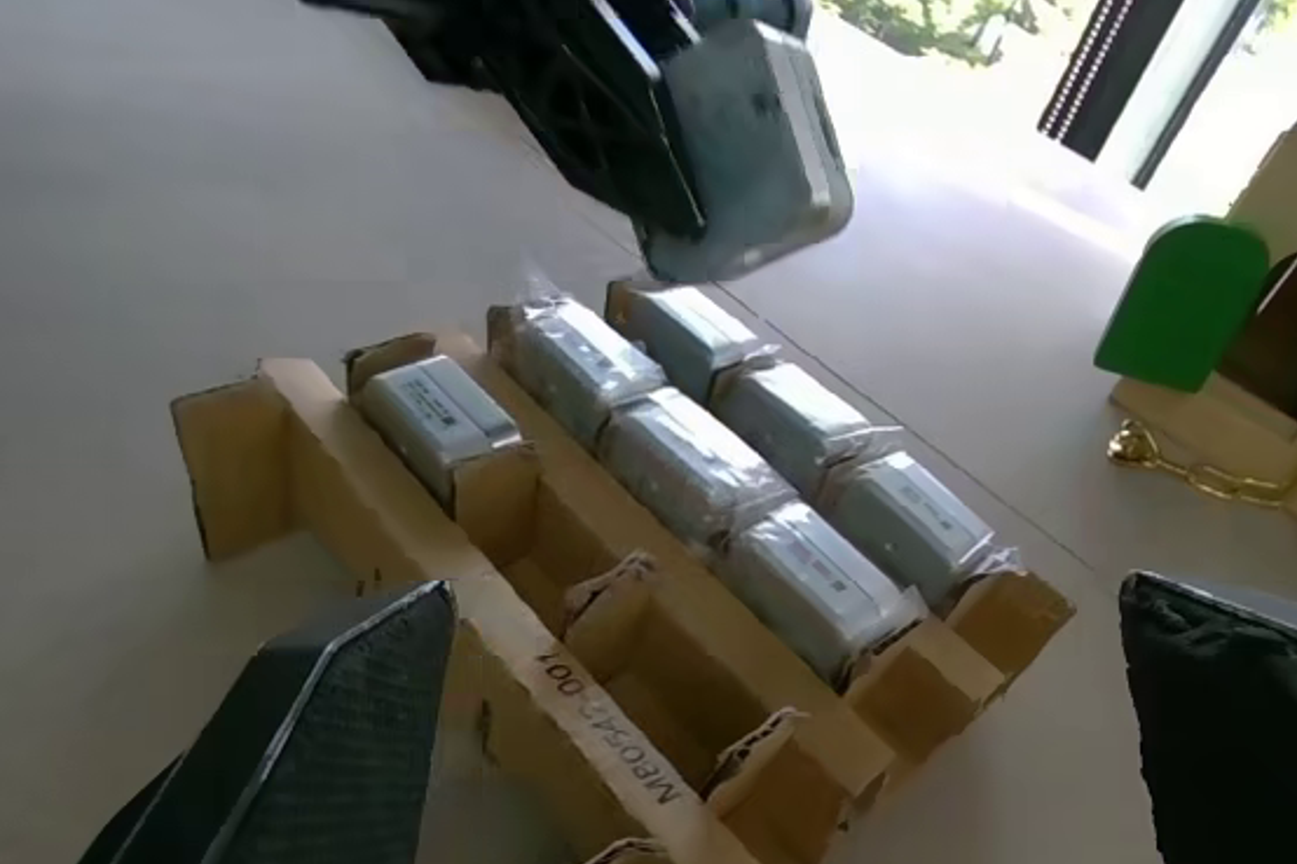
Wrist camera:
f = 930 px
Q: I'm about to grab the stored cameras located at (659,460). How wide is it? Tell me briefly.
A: Maybe 0.032 meters.
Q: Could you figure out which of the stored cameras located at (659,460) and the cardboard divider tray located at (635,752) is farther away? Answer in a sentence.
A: The stored cameras is the farther one.
